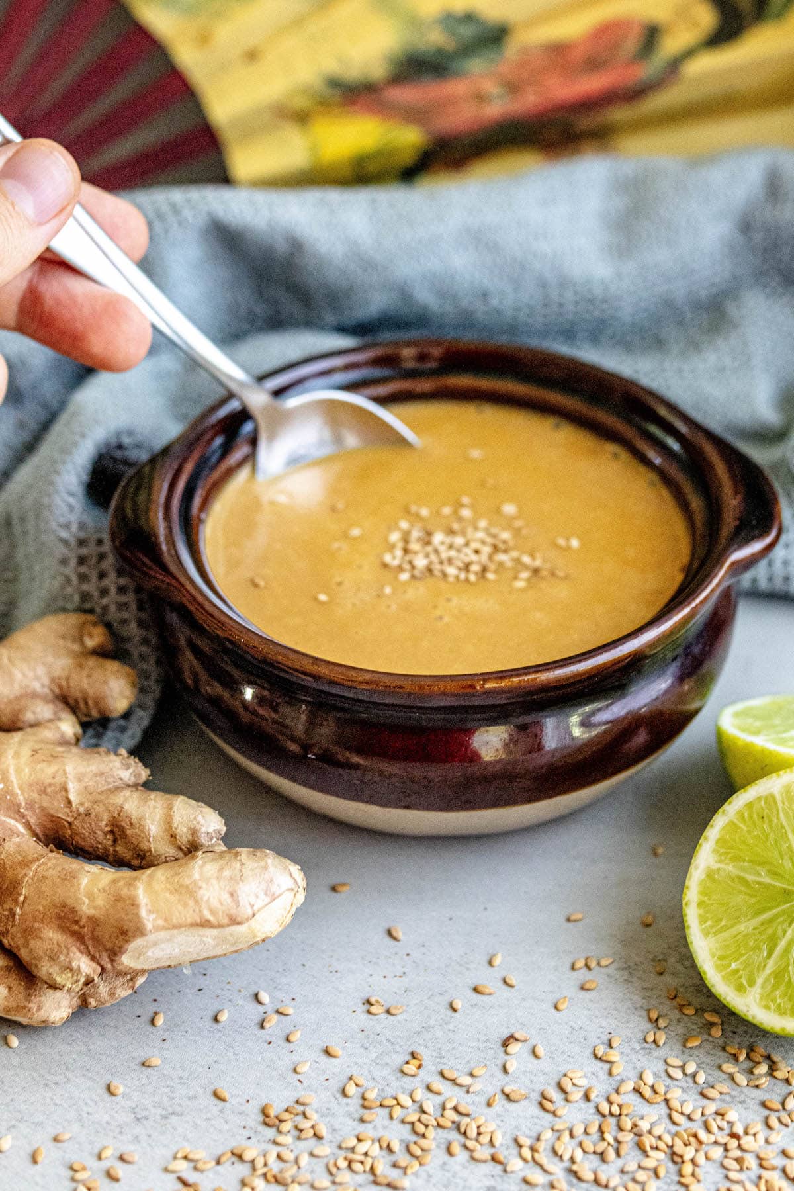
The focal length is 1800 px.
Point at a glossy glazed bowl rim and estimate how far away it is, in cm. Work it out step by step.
Location: (435, 691)
Edge pixels: (116, 543), (777, 524)
Apparent size = √((777 − 116)² + (543 − 524)²) = 661 px
Actual size ≈ 13.9 cm
Depth = focal length × actual size ÷ apparent size = 1800 × 13.9 ÷ 661 = 37.9 cm
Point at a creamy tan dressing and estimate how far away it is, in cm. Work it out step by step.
Location: (423, 493)
Edge pixels: (208, 561), (687, 529)
Apparent size = √((687 − 208)² + (561 − 529)²) = 480 px
Actual size ≈ 11.0 cm
Depth = focal length × actual size ÷ apparent size = 1800 × 11.0 ÷ 480 = 41.2 cm
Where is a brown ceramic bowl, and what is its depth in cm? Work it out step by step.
Location: (444, 716)
Edge pixels: (168, 640), (773, 544)
Apparent size = √((773 − 168)² + (640 − 544)²) = 613 px
Actual size ≈ 12.8 cm
Depth = focal length × actual size ÷ apparent size = 1800 × 12.8 ÷ 613 = 37.6 cm
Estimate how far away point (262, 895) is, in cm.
34.7
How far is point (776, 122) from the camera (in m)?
0.545
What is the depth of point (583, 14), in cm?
53.8
